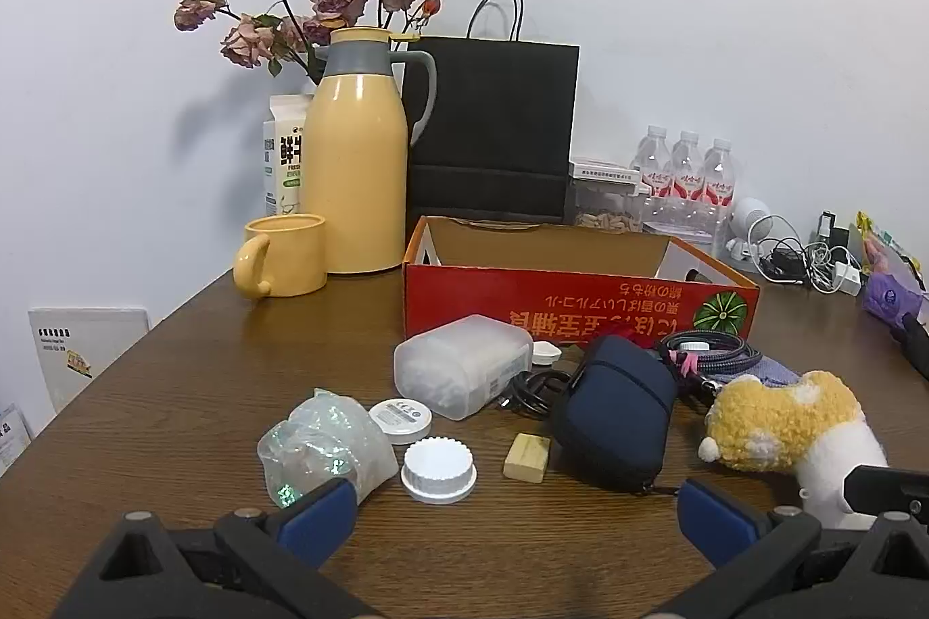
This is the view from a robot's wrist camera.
> What is the length of the frosted plastic case at its widest or tallest, whichever is longer in mm?
103 mm.
> Give your best guess for how wide the wooden block is. [mm]
24 mm.
> Let me check the distance from the red cardboard box at pixel [575, 305] to the yellow-and-white plush toy at pixel [791, 426]. [mm]
215 mm.
> To grasp the navy pouch, what opening width is needed in mm?
68 mm.
> Is the white cap's width under 23 mm? (yes/no)
No.
> What's the depth of the yellow-and-white plush toy in this frame in mm?
267 mm.
